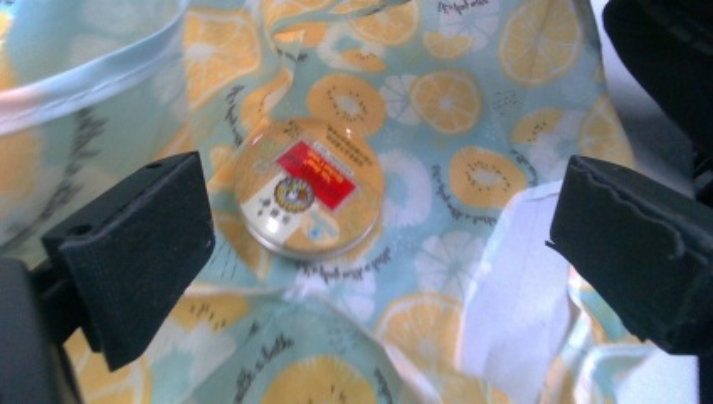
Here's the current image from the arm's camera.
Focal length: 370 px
<question>Looking at this photo, what's the depth of the round tin located at (306, 186)?
1. 17 cm 2. 11 cm</question>
<answer>1.</answer>
<question>which is nearer, the point at (555, 310) or the point at (279, 202)
1. the point at (555, 310) 2. the point at (279, 202)</question>
<answer>2.</answer>
<question>does the point at (569, 315) sit further than 30 cm away from the lens
1. Yes 2. No</question>
<answer>2.</answer>
<question>Report the depth value at the point at (454, 160).
1. 22 cm 2. 48 cm</question>
<answer>1.</answer>
<question>Please report the distance between the lens and the point at (83, 313).
1. 4 cm 2. 6 cm 3. 9 cm 4. 13 cm</question>
<answer>2.</answer>
<question>Give me the direct distance from the round tin located at (306, 186) to the point at (671, 103).
1. 24 cm 2. 35 cm</question>
<answer>1.</answer>
